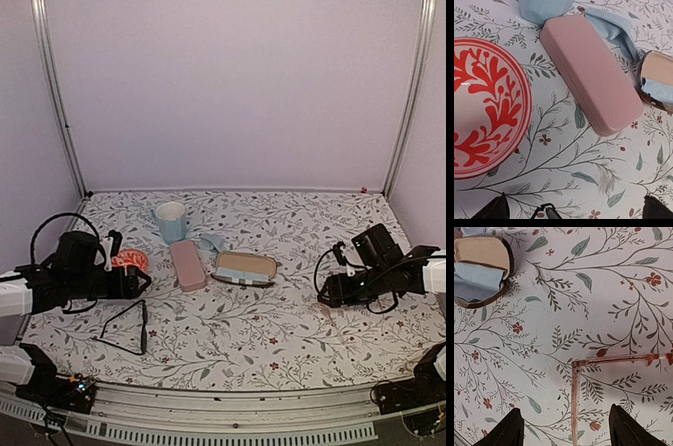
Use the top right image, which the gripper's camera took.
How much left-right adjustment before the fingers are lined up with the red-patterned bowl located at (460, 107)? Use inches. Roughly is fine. left 4 in
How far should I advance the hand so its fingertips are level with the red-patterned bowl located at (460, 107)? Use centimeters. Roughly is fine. 8 cm
